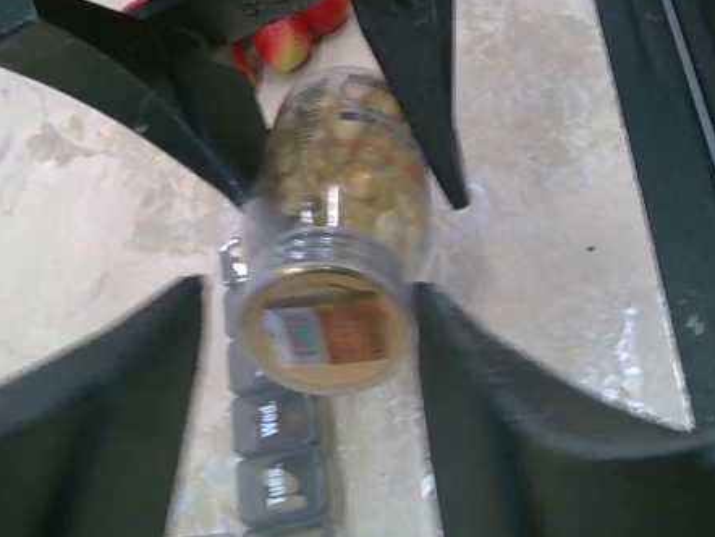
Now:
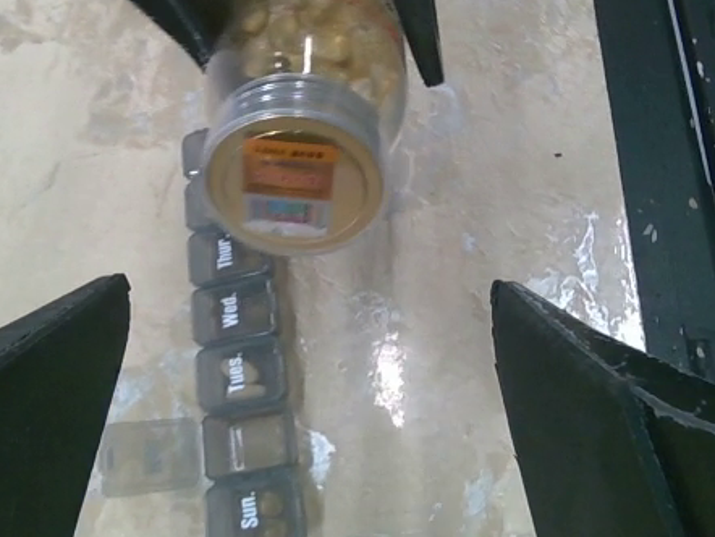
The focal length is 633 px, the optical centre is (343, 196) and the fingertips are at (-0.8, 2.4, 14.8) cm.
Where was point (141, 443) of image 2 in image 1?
out of view
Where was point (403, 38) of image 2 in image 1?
[425, 169]
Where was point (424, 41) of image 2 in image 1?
[445, 168]
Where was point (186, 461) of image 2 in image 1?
out of view
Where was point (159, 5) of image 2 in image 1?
[197, 159]
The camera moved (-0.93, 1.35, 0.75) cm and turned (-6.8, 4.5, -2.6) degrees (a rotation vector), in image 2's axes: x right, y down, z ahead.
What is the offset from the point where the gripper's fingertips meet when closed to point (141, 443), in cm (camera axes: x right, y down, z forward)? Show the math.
Same point in image 1: out of view, so can't triangulate
Estimated depth ≈ 25.5 cm
Right of the camera ≈ -8.2 cm
Down from the camera ≈ 10.1 cm
From the fingertips = (right, down, depth) − fingertips = (-8.2, 10.1, 25.5) − (-0.8, 2.4, 14.8) = (-7.4, 7.7, 10.7) cm
Between the fingers? no
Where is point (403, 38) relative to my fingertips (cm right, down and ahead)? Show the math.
Same point in image 1: (425, 169)
Lens distortion: small
Corrected for the turn = (425, 169) rotated by (6.8, -4.5, 2.6) degrees = (378, 96)
Shift in y = 96 − 38 = 58 px
Pixels from centre = 96 − 196 = -100 px
Depth = (focal length × move down − pixels from centre × move ahead) / shift = (633 × 1.35 − (-100) × 0.75) / 58 = (854.55 − (-75)) / 58 = 929.55 / 58 = 16.0 cm
Right of the camera = (x − centre x) × depth / focal length = (403 − 343) × 16.0 / 633 = 1.5 cm
Down from the camera = (y − centre y) × depth / focal length = (38 − 196) × 16.0 / 633 = -4.0 cm
From the fingertips = (right, down, depth) − fingertips = (1.5, -4.0, 16.0) − (-0.8, 2.4, 14.8) = (2.3, -6.4, 1.2) cm
Between the fingers? no
